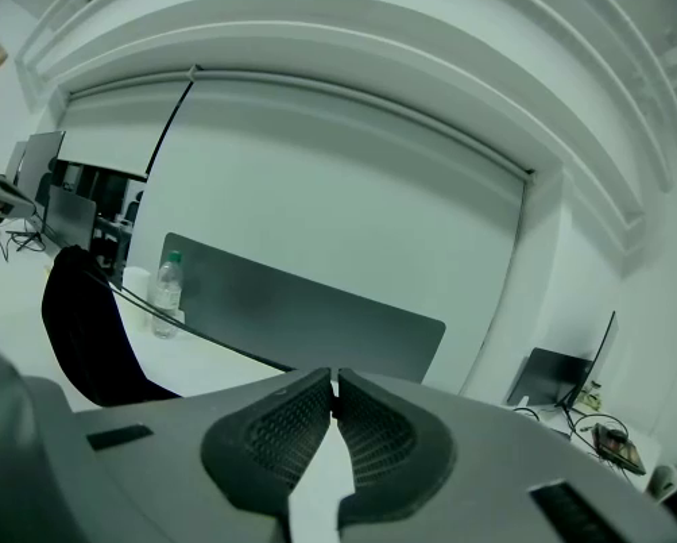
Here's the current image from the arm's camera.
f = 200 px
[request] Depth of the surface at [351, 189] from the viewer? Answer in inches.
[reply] roughly 28.8 in
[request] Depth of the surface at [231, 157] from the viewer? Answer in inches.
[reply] roughly 27.8 in
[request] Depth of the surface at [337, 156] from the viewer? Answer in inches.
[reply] roughly 28.4 in
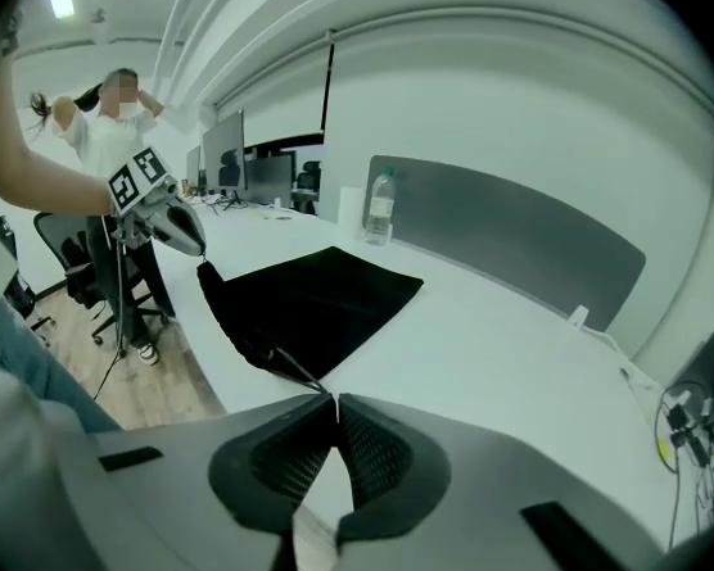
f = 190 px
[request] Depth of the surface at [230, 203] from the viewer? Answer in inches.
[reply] roughly 37.0 in
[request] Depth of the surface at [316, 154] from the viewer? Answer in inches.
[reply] roughly 102.7 in
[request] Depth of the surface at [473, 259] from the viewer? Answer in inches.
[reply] roughly 19.5 in
